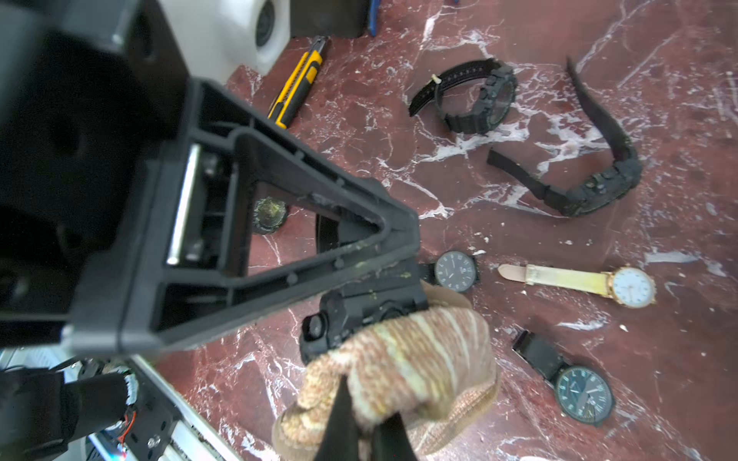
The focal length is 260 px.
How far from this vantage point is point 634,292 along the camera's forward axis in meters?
0.213

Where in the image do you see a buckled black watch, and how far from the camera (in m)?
[491,95], 0.241 m

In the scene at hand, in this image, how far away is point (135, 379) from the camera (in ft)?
1.179

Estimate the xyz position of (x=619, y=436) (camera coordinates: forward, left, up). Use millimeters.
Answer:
(206, -205, -155)

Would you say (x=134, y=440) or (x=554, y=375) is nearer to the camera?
(x=554, y=375)

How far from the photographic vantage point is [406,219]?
93 mm

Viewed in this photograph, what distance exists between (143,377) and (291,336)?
0.237 m

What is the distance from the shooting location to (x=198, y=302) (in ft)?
0.197

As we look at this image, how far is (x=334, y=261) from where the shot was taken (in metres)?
0.080

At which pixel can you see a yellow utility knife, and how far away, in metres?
[299, 84], 0.363 metres

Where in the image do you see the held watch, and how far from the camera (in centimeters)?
[336, 328], 8.6 centimeters

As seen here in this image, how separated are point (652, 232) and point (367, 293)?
0.286m

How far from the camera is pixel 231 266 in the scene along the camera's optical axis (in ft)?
0.228

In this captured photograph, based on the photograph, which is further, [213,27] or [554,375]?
[554,375]

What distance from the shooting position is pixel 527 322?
240 mm

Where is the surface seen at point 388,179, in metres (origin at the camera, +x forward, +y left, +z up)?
(0.311, -0.031, 0.053)

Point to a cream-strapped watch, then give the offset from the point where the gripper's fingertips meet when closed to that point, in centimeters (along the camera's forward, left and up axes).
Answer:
[632, 287], offset (11.8, -22.2, 0.4)

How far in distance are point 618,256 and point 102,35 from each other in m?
0.333

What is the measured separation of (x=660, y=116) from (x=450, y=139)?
18.4 centimetres

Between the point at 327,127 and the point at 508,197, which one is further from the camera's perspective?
the point at 327,127

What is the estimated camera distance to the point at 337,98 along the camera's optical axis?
35.9 cm
